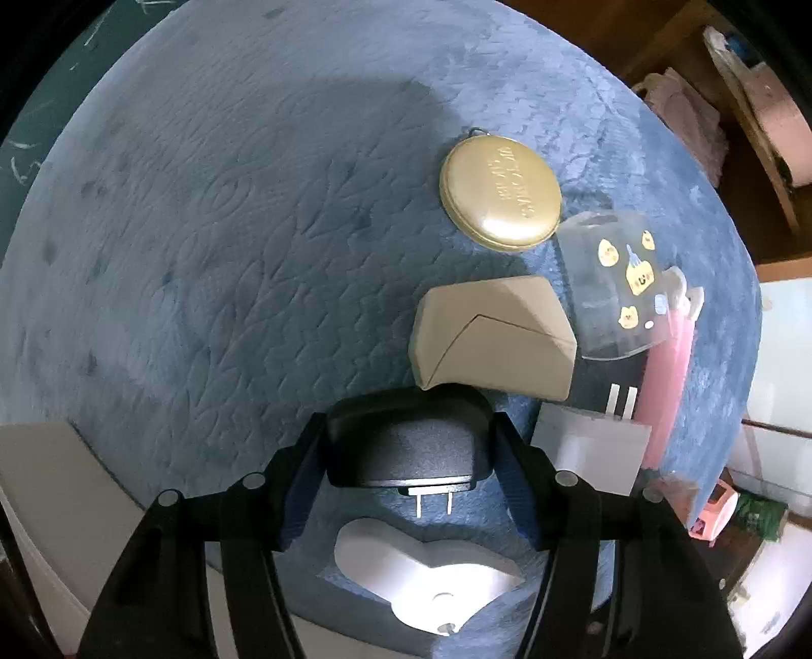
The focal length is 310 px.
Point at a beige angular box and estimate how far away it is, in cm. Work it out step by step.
Position in the image: (486, 339)
Edge pixels: (489, 389), (499, 278)
Span in pixels = √((499 - 489)² + (389 - 278)²) = 111 px
Real span ≈ 3.8 cm
Distance = focal length · real span / span in pixels = 310 · 3.8 / 111 = 10.6 cm
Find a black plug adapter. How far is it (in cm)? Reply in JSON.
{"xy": [406, 445], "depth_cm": 10.0}
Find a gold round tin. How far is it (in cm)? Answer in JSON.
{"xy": [501, 195], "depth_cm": 10.9}
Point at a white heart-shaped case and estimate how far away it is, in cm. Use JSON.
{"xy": [426, 573], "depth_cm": 10.5}
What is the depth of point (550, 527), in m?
0.061
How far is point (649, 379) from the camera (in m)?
0.121
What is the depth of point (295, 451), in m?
0.089
